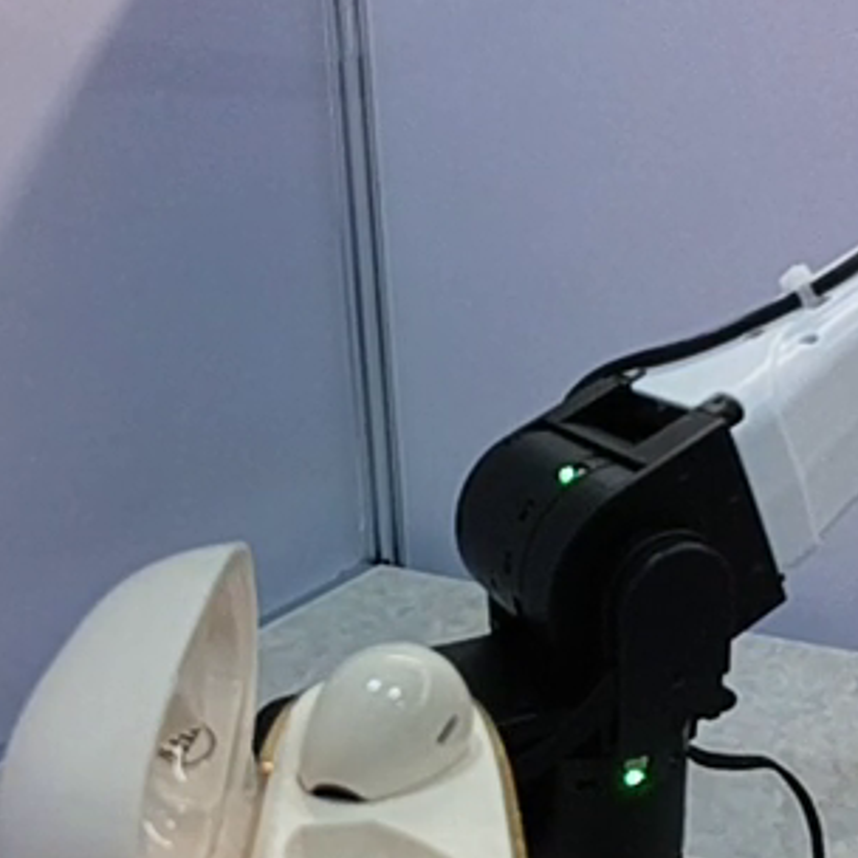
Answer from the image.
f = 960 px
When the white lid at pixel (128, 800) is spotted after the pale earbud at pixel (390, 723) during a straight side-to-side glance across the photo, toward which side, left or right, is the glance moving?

Left.

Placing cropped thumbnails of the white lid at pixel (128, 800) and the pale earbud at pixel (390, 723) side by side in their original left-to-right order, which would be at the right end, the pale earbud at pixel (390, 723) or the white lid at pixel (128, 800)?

The pale earbud.

